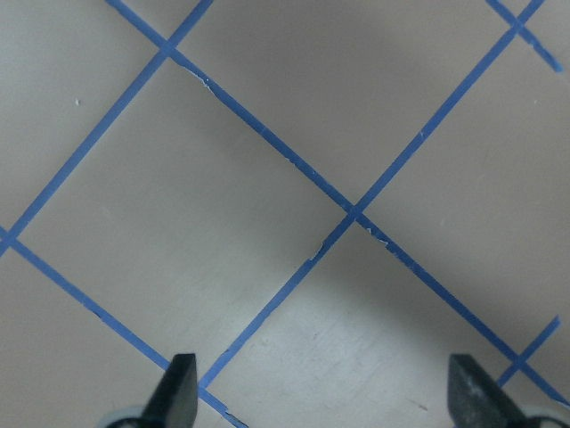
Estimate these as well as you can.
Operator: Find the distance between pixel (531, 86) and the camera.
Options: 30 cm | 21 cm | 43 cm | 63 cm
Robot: 43 cm
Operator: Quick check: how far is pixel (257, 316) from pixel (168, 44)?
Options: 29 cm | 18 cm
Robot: 29 cm
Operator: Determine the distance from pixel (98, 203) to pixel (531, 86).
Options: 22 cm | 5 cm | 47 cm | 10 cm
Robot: 47 cm
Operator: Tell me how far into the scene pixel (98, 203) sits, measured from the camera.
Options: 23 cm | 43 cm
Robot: 43 cm
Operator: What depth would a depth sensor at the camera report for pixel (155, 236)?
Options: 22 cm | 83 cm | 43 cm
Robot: 43 cm
